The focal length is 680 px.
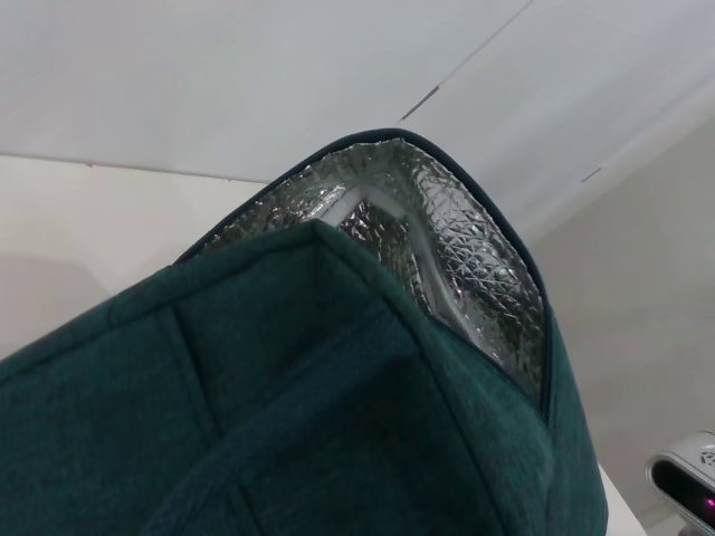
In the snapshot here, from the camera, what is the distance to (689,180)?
152.3 cm

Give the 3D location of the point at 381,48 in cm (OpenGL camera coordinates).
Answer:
(2.3, 16.4, -50.2)

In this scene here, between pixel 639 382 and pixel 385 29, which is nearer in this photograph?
pixel 385 29

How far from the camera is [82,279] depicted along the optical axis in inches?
14.87

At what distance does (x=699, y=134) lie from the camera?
4.941ft

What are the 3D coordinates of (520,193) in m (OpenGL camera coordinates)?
(0.281, 0.129, -1.127)

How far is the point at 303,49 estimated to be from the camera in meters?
0.45

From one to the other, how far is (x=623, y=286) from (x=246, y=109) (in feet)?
4.41

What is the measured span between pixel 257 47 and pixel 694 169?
136.9 cm

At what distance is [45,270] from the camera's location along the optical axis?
362mm

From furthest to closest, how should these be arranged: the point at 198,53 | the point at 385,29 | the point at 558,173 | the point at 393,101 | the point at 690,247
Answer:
the point at 690,247 → the point at 558,173 → the point at 393,101 → the point at 385,29 → the point at 198,53

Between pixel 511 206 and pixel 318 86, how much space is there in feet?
2.43

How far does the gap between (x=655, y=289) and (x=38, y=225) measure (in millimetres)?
1487

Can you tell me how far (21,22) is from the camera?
1.033ft

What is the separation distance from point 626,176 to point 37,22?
1.47 m

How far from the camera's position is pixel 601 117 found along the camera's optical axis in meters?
0.98

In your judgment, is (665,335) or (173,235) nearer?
(173,235)

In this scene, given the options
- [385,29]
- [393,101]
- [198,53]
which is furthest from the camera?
[393,101]

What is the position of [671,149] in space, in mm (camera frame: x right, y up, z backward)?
(717, 273, -1532)

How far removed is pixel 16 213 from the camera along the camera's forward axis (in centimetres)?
37.1

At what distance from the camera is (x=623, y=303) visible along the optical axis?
63.42 inches

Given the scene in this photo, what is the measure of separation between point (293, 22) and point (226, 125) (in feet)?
0.31

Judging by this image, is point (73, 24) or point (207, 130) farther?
point (207, 130)
